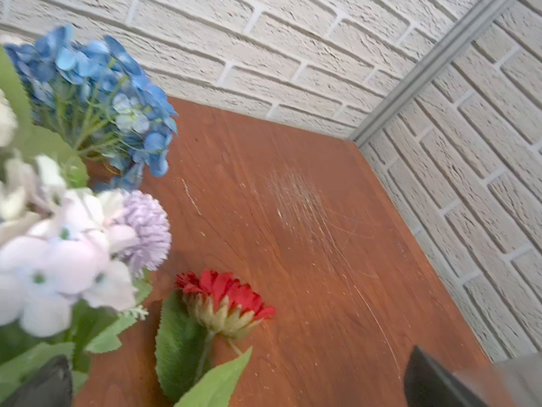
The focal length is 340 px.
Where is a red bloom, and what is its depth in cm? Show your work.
Location: (223, 302)
Edges: (185, 272), (253, 326)
Size in pixels = √((253 − 185)² + (326 − 272)²) = 87 px
Physical size ≈ 7.3 cm
Distance = focal length × physical size ÷ size in pixels = 340 × 7.3 ÷ 87 = 28.5 cm
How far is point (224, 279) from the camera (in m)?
0.296
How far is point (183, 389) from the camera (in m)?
0.278
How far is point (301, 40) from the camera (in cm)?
58.2
